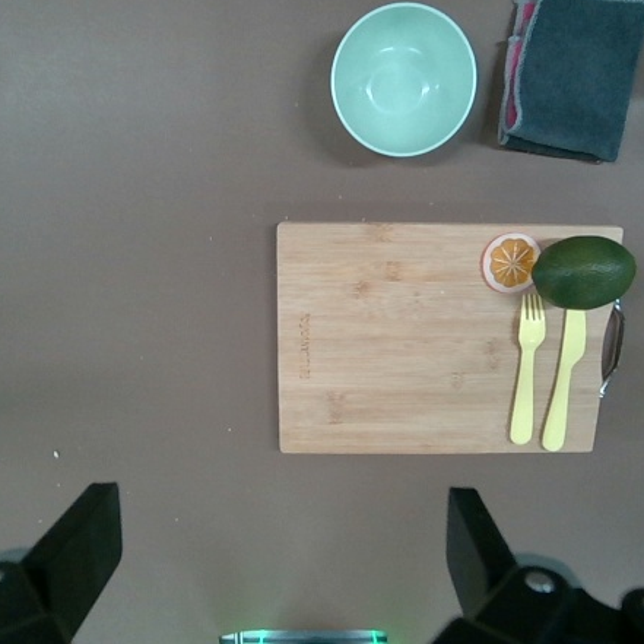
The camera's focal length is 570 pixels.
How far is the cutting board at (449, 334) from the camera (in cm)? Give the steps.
True size ≈ 23.7 cm
Opposite edges: (449, 225), (449, 453)
Size in the image = 453 - 225 = 228 px
Distance = focal length · true size / size in the image = 570 · 23.7 / 228 = 59.2 cm
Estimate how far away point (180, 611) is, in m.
0.65
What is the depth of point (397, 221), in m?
0.54
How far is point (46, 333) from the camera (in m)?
0.57
